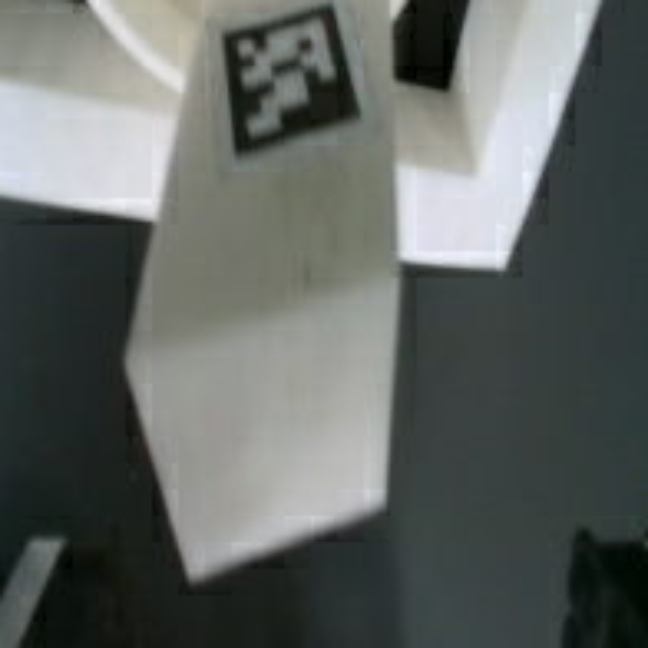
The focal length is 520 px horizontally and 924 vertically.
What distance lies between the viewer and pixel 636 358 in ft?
0.814

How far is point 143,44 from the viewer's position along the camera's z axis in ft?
0.423

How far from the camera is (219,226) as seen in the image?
0.074 m

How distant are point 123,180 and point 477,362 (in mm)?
158

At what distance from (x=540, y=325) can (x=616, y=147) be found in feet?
0.172

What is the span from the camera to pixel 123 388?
21.5cm

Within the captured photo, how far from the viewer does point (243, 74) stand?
0.088 m

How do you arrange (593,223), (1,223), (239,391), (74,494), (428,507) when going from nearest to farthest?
1. (239,391)
2. (1,223)
3. (593,223)
4. (74,494)
5. (428,507)

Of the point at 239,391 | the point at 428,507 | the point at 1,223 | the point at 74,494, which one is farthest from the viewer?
the point at 428,507

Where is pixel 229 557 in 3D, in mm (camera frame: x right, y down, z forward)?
(-16, 22, 89)

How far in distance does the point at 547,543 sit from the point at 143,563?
0.221 metres

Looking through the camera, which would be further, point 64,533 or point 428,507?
point 428,507

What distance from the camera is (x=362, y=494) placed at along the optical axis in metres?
0.089

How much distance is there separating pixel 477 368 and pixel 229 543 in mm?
173

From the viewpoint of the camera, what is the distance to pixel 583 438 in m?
0.267

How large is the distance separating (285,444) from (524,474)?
22.6 cm

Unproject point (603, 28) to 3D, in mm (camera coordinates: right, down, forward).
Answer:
(95, -56, 178)

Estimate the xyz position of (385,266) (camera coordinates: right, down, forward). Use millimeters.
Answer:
(8, -4, 68)

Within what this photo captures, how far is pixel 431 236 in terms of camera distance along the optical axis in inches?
6.45

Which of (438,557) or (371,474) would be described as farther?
(438,557)

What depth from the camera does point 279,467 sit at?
81 millimetres

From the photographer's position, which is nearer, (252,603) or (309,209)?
(309,209)

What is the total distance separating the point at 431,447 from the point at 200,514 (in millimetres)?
189
